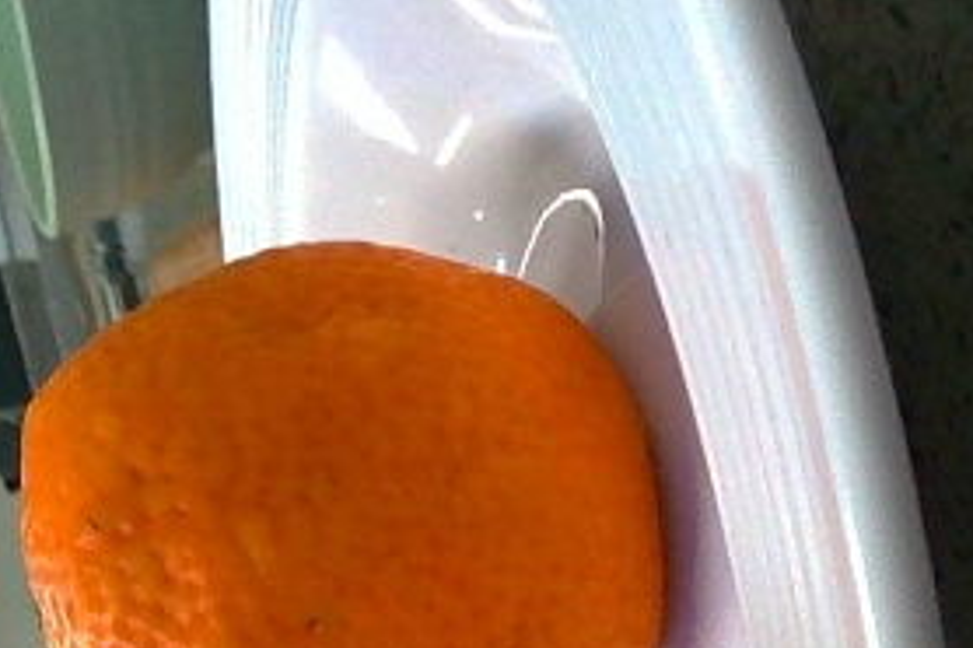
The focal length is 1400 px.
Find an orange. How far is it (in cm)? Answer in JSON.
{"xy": [344, 502], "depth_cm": 13.1}
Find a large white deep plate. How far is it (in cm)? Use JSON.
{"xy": [502, 43], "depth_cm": 16.1}
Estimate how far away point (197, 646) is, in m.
0.127
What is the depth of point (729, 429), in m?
0.080
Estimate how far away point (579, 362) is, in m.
0.154
